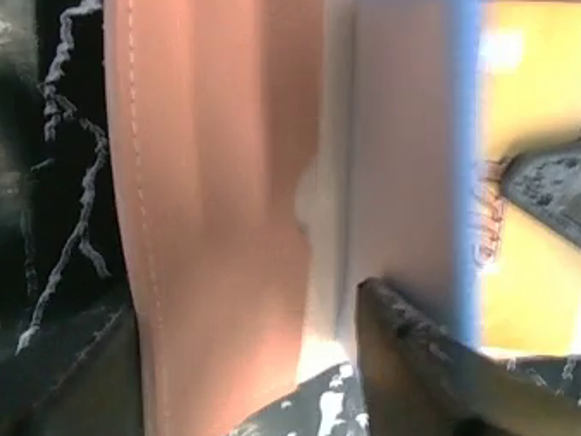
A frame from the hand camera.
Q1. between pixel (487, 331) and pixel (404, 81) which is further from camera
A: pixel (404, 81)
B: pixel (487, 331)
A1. B

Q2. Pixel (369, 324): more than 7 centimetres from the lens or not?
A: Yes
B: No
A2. A

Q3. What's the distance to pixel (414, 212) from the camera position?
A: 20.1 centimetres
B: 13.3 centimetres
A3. B

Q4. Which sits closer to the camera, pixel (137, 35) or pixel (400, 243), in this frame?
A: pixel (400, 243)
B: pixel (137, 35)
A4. B

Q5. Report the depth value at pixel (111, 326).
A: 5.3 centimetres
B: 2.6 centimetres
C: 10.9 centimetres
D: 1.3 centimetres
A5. C

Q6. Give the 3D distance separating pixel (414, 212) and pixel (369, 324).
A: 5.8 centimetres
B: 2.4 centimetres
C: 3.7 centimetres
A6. B

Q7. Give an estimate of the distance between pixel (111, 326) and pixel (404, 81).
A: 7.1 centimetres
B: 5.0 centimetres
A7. A

